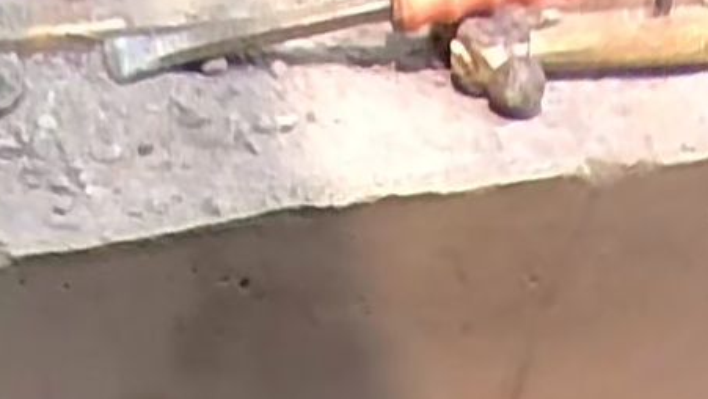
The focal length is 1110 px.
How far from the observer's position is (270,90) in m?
0.51

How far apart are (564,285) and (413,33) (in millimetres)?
138

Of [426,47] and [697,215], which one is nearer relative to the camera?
[697,215]

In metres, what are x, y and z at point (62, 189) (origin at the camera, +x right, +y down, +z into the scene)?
(-0.116, -0.004, 0.442)

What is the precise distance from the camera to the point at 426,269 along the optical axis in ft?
1.56

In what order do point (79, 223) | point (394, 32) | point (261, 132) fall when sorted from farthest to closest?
1. point (394, 32)
2. point (261, 132)
3. point (79, 223)

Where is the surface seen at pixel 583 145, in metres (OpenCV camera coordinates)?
(0.100, -0.024, 0.486)

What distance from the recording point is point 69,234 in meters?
0.42

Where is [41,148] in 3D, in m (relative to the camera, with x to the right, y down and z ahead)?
(-0.129, -0.021, 0.459)

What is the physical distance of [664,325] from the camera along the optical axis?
0.55m

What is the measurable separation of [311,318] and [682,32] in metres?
0.23

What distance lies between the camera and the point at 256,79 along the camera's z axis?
1.695 ft

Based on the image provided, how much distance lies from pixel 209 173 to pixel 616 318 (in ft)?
0.69

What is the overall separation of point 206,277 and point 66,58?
0.479 ft

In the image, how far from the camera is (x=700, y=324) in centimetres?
55.8

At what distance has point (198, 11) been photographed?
534mm

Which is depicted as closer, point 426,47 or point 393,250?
point 393,250

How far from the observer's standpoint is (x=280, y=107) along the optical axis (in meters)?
0.50

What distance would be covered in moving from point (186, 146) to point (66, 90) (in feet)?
0.23

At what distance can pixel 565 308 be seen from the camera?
51.5cm

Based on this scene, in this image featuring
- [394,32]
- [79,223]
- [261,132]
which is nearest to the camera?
[79,223]

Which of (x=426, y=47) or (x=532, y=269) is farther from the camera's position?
(x=426, y=47)

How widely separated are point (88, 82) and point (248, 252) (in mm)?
129
